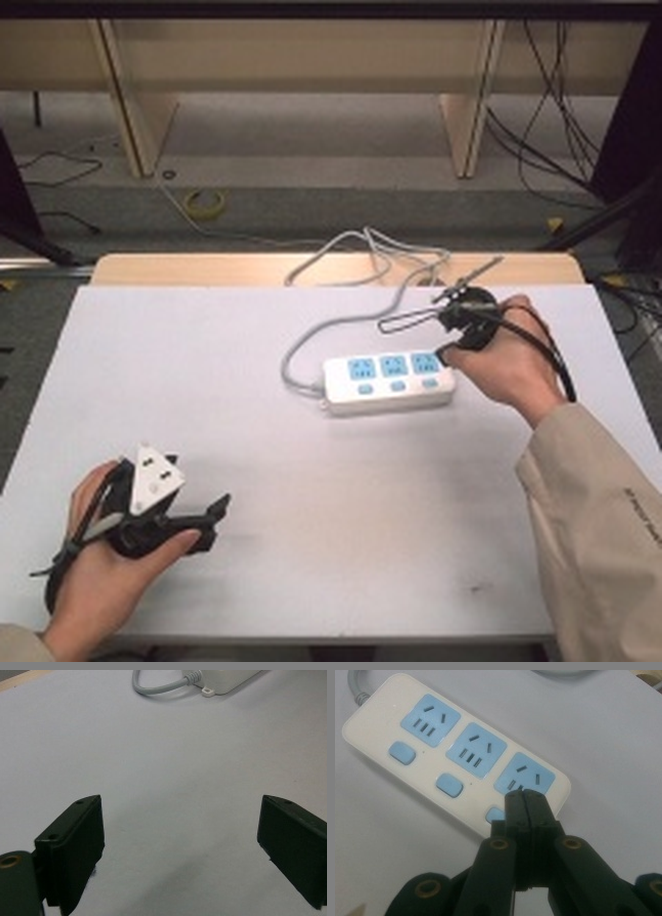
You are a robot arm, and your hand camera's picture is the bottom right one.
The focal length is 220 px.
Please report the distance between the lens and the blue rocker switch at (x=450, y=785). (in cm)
It's about 15.5 centimeters away.
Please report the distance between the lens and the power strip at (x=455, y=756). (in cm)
It's about 16.2 centimeters away.
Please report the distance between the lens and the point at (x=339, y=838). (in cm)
It's about 17.4 centimeters away.
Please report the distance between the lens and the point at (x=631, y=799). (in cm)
It's about 19.1 centimeters away.
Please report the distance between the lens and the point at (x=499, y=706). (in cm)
It's about 20.6 centimeters away.
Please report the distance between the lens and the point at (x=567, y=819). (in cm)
It's about 18.5 centimeters away.
